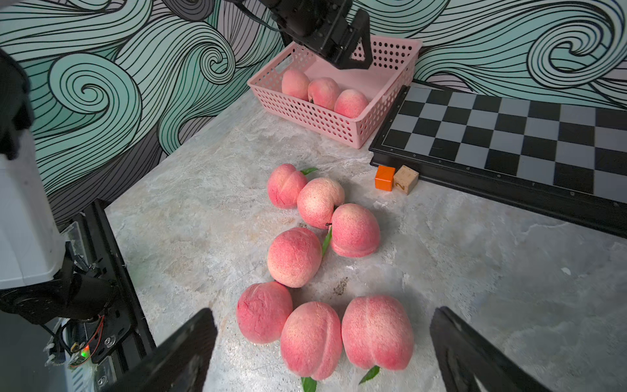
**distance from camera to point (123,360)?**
About 0.350 m.

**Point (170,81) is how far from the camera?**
0.595 m.

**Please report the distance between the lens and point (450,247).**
0.320 m, roughly.

